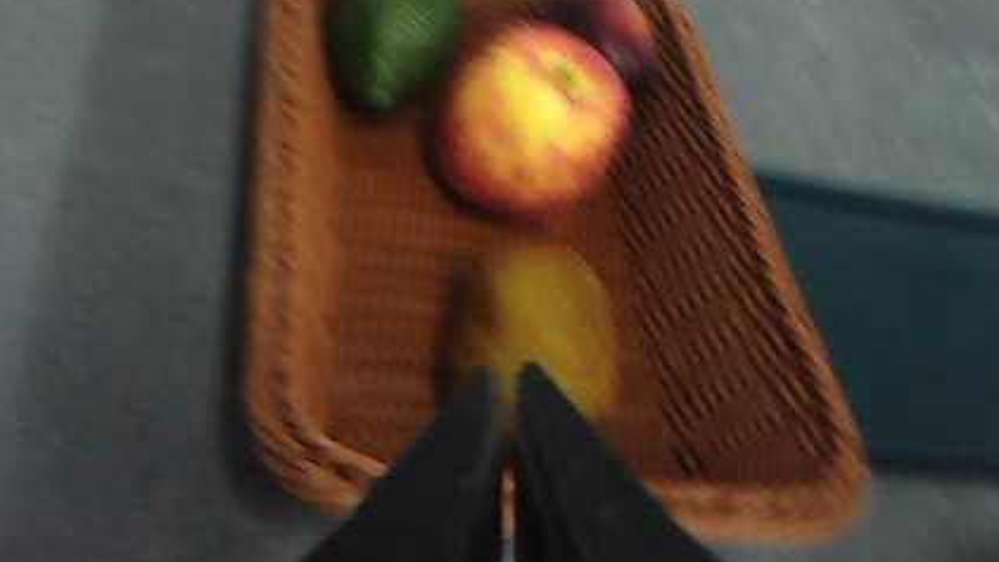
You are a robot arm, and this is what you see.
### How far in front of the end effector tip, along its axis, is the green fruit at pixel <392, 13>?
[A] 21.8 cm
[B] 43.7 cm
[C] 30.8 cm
C

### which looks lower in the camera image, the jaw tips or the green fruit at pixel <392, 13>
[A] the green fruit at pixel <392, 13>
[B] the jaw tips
B

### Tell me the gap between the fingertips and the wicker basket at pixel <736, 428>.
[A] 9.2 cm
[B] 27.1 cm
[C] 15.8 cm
B

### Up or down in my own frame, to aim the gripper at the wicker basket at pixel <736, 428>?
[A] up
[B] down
B

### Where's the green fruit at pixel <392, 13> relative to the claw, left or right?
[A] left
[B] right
A

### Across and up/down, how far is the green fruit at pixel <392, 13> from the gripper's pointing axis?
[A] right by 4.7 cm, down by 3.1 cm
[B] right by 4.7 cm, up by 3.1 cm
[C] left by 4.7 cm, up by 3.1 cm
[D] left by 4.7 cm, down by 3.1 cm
D

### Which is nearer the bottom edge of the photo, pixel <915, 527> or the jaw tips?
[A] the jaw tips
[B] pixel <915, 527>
B

